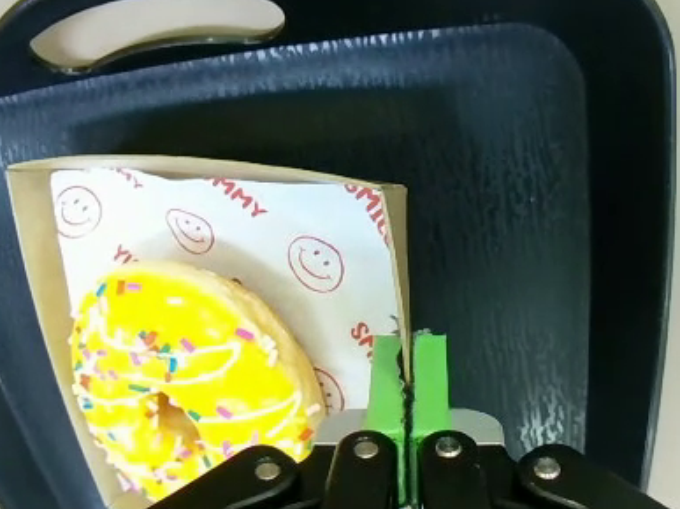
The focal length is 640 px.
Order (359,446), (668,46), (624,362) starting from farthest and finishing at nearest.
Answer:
(624,362)
(668,46)
(359,446)

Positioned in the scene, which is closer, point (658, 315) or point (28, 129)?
point (658, 315)

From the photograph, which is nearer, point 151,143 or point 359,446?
point 359,446

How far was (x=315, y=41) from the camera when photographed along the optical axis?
0.579 ft

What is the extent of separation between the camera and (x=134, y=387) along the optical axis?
17.5 centimetres

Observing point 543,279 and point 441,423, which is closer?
point 441,423

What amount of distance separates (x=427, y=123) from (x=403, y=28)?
0.094ft

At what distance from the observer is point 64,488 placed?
28.4 centimetres

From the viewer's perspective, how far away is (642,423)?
18.5cm

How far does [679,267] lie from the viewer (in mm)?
188

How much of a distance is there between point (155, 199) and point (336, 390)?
7.3 cm

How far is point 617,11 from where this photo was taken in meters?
0.142

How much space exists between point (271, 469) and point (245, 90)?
0.400 ft

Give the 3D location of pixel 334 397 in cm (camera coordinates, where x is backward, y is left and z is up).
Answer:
(-17.7, 0.2, -4.0)

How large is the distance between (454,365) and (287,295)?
74mm

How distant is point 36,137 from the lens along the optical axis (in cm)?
20.8

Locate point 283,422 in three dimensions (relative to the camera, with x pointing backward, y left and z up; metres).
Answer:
(-0.166, 0.015, -0.045)

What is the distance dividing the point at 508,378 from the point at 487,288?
0.036m

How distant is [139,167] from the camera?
168 millimetres

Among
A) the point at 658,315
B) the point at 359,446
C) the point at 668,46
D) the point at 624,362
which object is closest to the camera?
the point at 359,446

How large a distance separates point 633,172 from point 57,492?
29.6cm

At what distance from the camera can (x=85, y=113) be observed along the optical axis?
20.0cm

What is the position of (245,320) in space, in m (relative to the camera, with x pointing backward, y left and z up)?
(-0.161, 0.024, -0.017)
